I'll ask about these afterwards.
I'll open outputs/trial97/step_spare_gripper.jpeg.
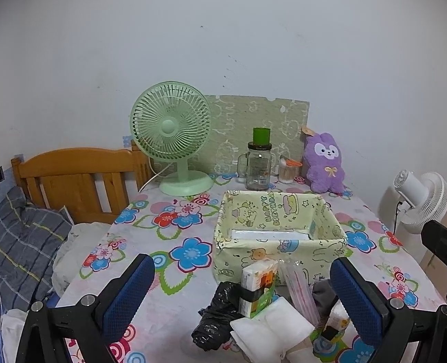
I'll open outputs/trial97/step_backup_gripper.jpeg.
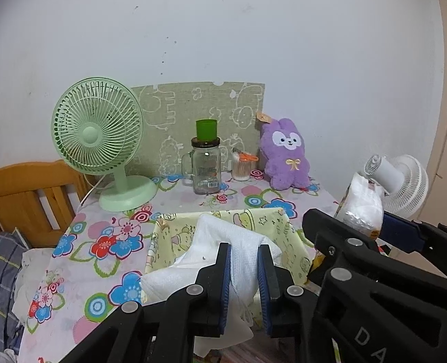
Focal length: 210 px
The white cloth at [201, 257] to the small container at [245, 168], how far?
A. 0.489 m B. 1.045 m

A. 0.489 m

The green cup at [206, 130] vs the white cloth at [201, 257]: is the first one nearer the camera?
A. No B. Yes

A. No

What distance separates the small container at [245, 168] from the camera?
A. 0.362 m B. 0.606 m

B. 0.606 m

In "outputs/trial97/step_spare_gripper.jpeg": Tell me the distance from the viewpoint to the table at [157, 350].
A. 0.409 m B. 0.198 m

B. 0.198 m

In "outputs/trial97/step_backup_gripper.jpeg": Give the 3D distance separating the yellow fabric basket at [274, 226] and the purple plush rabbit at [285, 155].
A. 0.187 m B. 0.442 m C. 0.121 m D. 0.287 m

D. 0.287 m

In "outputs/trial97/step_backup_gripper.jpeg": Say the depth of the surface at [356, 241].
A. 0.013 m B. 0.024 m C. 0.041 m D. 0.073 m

D. 0.073 m

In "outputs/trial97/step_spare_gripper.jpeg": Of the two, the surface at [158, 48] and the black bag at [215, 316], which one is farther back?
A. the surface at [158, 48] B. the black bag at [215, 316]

A. the surface at [158, 48]

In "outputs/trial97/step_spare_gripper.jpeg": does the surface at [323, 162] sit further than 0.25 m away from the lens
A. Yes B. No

A. Yes

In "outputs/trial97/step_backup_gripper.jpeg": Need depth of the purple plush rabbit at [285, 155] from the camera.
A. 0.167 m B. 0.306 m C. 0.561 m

C. 0.561 m

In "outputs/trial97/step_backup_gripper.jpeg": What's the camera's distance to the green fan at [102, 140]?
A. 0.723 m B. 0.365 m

B. 0.365 m

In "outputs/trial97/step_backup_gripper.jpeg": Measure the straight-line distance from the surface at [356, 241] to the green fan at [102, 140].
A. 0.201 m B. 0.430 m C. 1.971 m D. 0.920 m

B. 0.430 m

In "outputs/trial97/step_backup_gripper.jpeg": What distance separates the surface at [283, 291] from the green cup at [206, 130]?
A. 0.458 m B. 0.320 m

A. 0.458 m

